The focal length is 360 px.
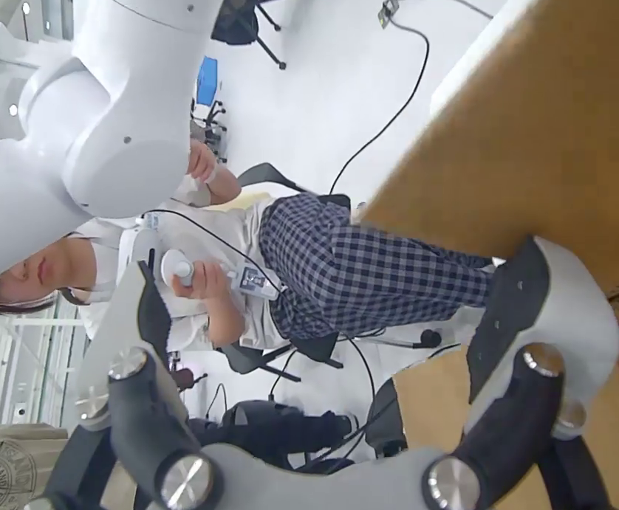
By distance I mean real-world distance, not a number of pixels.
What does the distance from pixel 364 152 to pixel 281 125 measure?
43.04 inches

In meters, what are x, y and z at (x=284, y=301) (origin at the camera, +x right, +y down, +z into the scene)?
(-0.064, 0.108, 0.839)

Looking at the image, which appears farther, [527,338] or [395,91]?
[395,91]

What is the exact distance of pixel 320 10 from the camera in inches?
80.42

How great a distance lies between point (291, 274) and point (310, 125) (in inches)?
62.08

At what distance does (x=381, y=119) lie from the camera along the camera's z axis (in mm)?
1494

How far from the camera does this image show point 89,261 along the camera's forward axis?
74.3cm

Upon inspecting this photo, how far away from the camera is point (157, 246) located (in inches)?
29.89

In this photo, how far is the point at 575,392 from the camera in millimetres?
73

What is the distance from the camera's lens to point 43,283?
0.658 meters

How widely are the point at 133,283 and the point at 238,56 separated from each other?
3952 millimetres

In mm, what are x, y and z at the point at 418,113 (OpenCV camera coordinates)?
(410, -546, 1294)

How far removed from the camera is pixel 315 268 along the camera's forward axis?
642 mm

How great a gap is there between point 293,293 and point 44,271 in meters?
0.472

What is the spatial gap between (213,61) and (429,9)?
329.5 cm

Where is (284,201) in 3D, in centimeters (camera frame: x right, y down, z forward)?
(-6.4, -12.5, 83.1)

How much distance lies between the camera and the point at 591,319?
0.237ft

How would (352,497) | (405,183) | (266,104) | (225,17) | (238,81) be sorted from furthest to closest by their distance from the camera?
(238,81)
(266,104)
(225,17)
(405,183)
(352,497)

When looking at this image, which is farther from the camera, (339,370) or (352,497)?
(339,370)

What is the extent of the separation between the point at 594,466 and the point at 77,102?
33.9 cm

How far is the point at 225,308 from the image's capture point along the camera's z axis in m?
0.821

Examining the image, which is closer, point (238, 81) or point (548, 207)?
point (548, 207)

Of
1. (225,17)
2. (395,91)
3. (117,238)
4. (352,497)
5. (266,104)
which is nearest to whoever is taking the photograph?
(352,497)
